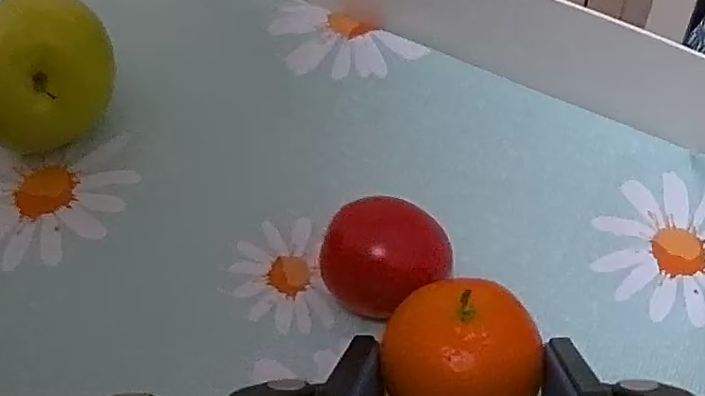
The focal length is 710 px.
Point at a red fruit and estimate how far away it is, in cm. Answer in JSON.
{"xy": [386, 254], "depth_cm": 17.2}
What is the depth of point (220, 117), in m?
0.229
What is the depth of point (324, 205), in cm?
20.8
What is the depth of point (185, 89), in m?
0.236
